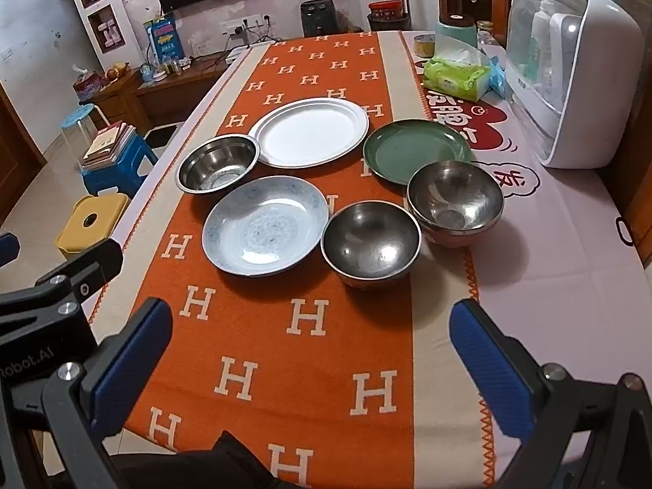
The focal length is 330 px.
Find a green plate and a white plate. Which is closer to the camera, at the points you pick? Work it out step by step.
Green plate: at (405, 146), depth ≈ 53.6 cm
White plate: at (269, 223), depth ≈ 46.7 cm
Compare the depths: 46.7 < 53.6
Answer: white plate
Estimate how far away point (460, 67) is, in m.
0.602
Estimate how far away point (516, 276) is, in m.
0.341
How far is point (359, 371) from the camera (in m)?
0.307
